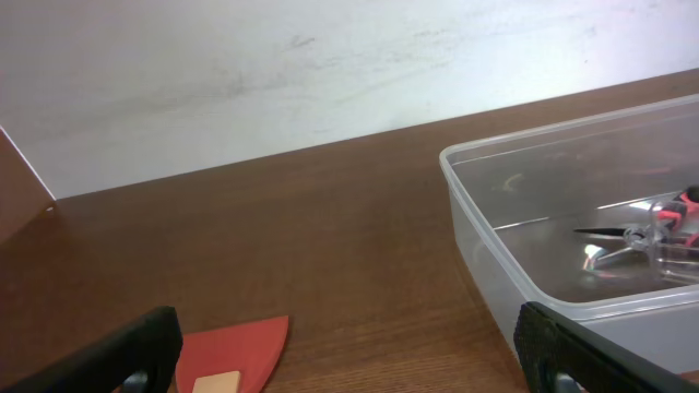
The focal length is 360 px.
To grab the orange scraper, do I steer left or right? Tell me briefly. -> The side of the gripper that the orange scraper is on is the left.
